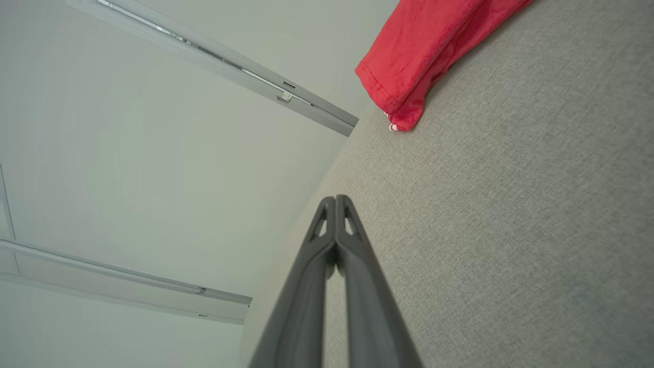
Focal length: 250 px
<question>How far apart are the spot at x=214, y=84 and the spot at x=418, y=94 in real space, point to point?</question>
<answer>distance from the spot at x=214, y=84 to the spot at x=418, y=94 is roughly 52.9 cm</answer>
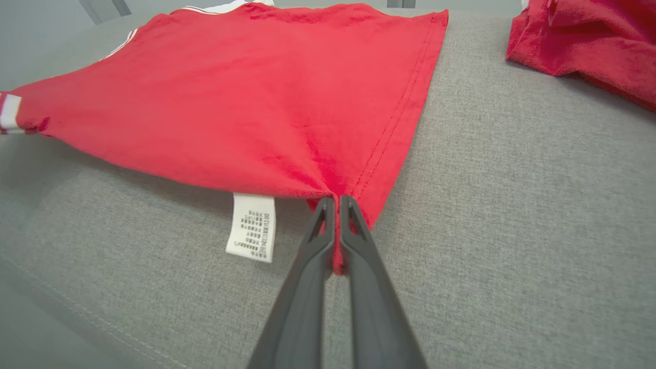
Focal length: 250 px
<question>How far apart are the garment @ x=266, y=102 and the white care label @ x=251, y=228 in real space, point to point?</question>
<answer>distance from the garment @ x=266, y=102 to the white care label @ x=251, y=228 is roughly 12.9 cm</answer>
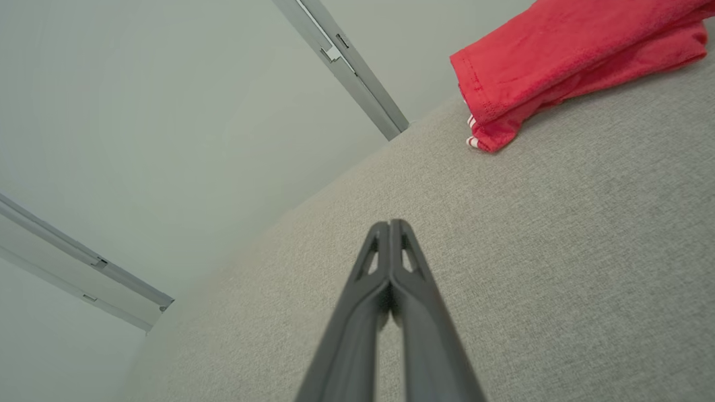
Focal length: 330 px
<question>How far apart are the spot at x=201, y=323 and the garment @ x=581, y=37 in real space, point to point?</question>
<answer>distance from the spot at x=201, y=323 to the garment @ x=581, y=37 is roughly 56.1 cm</answer>
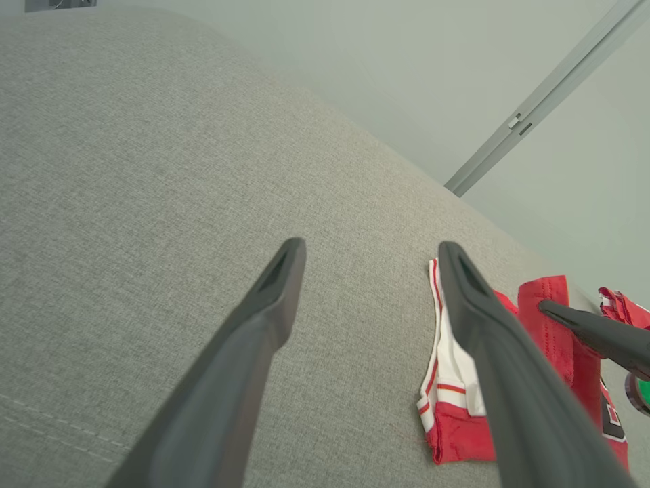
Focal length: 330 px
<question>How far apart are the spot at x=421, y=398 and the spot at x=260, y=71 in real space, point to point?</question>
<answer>distance from the spot at x=421, y=398 to the spot at x=260, y=71 is roughly 41.0 cm</answer>
